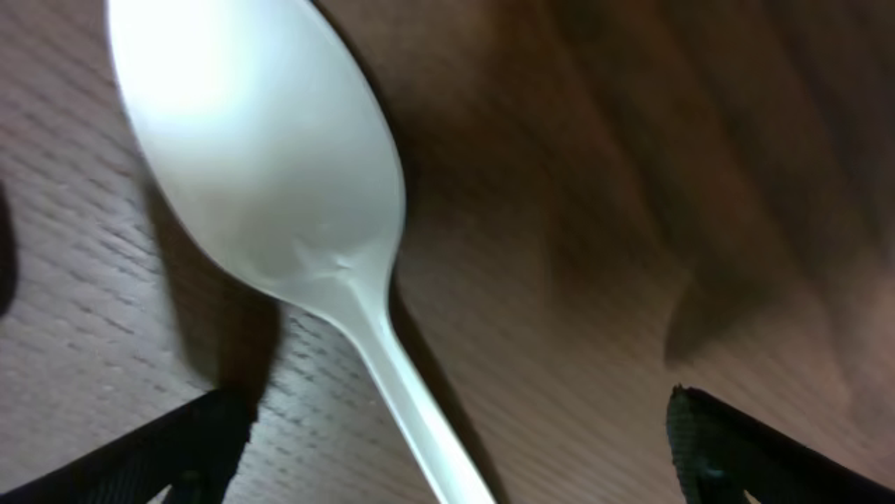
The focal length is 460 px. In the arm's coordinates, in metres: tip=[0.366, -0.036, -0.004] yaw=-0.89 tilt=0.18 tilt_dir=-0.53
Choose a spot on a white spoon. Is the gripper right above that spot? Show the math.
White spoon: at (259, 125)
Going straight down, the gripper lands at: (440, 389)
Error right in the picture: about -0.030 m
Error up in the picture: about 0.058 m
Picture right, in the arm's axes = (cos(yaw), sin(yaw)) = (cos(-0.89), sin(-0.89)) = (0.629, -0.777)
Picture up, in the arm's axes = (-sin(yaw), cos(yaw)) = (0.777, 0.629)
Move = error right * picture right + error up * picture up = -0.030 * (0.629, -0.777) + 0.058 * (0.777, 0.629) = (0.026, 0.060) m
Target = tip + move = (0.366, -0.036) + (0.026, 0.060) = (0.392, 0.024) m
Distance to move = sqrt(0.026^2 + 0.060^2) = 0.065 m
Lined up (within 0.02 m)? 0.065 >= 0.02, so no
